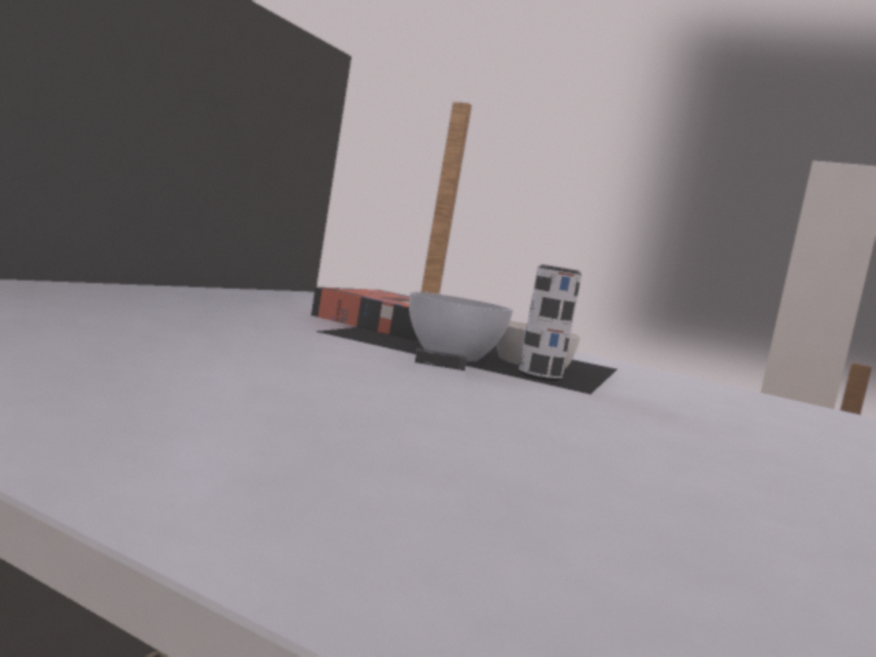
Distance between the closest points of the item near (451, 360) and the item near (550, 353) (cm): 7 cm
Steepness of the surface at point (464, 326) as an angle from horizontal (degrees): 73°
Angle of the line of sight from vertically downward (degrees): 84°
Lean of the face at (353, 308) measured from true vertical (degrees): 0°
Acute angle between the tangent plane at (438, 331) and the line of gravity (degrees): 26°
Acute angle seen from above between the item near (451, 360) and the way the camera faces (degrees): 87°
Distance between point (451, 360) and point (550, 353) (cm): 12 cm
